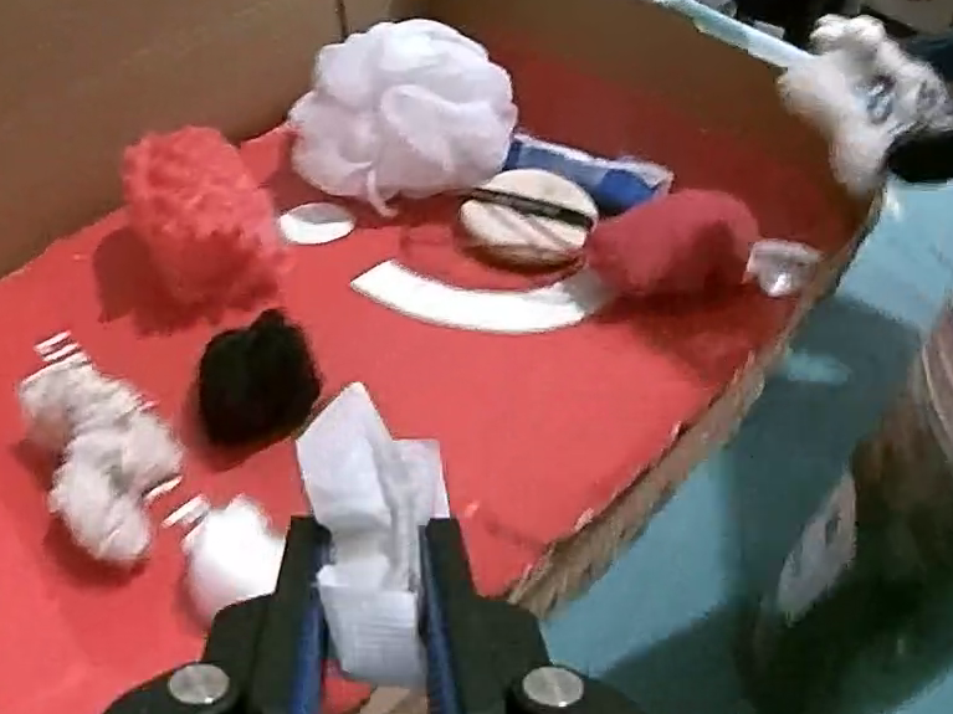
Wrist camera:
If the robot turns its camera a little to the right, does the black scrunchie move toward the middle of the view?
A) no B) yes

A)

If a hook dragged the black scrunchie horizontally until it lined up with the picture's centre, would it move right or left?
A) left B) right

B)

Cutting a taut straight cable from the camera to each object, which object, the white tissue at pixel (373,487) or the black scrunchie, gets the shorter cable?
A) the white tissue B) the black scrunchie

A)

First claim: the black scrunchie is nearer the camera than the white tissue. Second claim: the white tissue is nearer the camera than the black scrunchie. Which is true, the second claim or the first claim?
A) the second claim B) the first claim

A)

